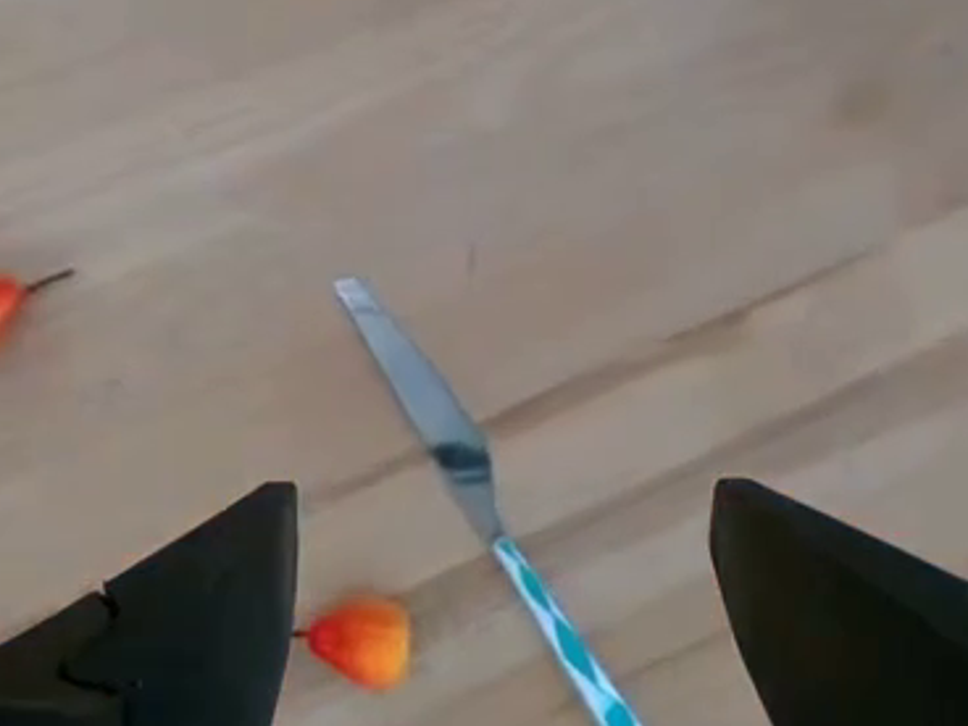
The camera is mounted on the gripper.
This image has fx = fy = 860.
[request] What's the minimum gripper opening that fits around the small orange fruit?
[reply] Roughly 0.035 m
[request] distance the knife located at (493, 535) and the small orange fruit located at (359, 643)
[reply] Roughly 0.060 m
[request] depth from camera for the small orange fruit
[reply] Roughly 0.287 m
